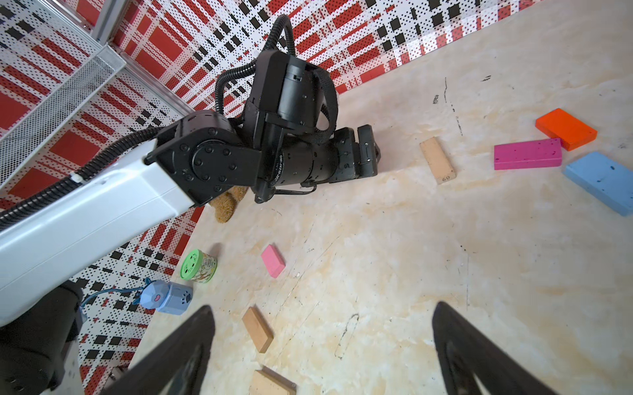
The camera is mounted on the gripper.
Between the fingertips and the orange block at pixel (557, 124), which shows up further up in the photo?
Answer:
the orange block at pixel (557, 124)
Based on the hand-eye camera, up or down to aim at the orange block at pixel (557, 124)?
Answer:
up
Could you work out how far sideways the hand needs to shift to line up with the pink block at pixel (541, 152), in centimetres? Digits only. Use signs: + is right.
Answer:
25.9
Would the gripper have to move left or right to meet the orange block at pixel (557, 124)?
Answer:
right
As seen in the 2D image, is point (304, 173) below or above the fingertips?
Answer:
above
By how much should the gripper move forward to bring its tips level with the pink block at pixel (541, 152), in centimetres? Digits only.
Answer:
19.1
